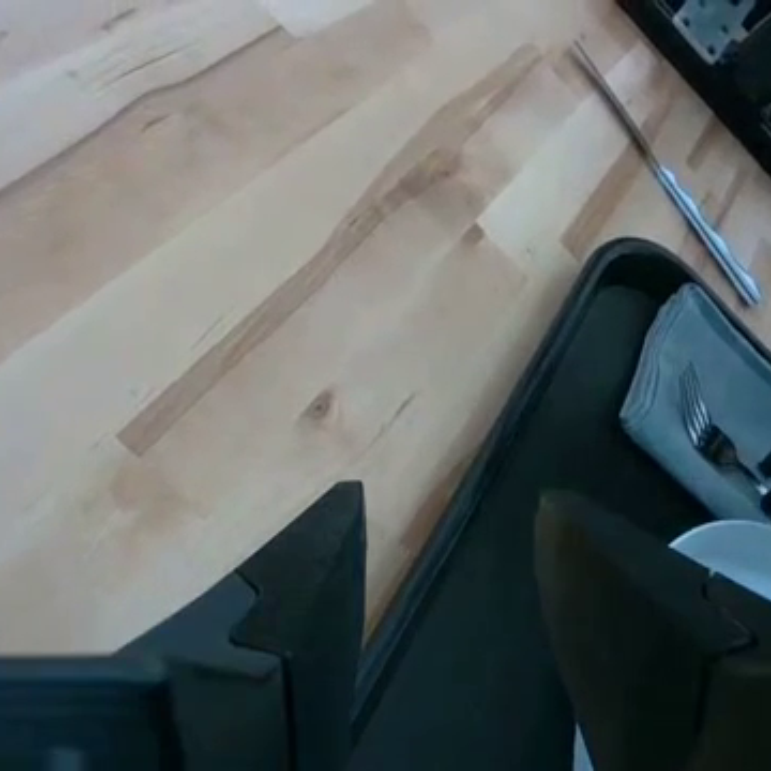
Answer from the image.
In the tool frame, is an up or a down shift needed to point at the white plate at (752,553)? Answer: In the tool frame, the vertical direction toward the white plate at (752,553) is down.
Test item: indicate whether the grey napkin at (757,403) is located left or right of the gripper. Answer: To reach the grey napkin at (757,403), the hand has to go right.
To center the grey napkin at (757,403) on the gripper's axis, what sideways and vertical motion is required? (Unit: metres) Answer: To center the grey napkin at (757,403) on the tool axis, the gripper moves 0.215 metres right and 0.096 metres down.
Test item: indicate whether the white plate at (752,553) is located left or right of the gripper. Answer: To reach the white plate at (752,553), the hand has to go right.
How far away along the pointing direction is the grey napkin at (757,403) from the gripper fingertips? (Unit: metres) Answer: Ignoring sideways offset, the grey napkin at (757,403) is ahead of the fingertips along the gripper's axis by 0.301 metres.
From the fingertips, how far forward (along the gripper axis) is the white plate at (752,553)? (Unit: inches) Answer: Along the tool axis, the white plate at (752,553) sits beyond the tool tip by 8.3 inches.
